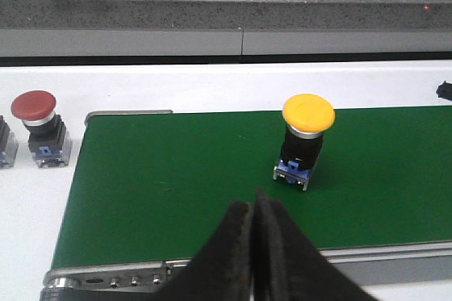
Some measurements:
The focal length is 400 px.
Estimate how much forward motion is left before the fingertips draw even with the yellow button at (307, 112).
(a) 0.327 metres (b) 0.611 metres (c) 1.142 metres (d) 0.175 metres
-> (d)
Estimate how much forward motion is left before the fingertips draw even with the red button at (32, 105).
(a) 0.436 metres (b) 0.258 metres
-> (b)
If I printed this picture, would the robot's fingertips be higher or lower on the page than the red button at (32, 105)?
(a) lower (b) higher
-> (a)
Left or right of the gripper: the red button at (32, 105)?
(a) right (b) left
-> (b)
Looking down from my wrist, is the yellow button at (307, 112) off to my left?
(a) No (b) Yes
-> (a)
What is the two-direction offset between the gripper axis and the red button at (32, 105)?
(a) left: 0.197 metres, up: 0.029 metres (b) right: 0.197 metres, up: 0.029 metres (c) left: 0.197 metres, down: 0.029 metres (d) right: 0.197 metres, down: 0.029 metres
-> (c)
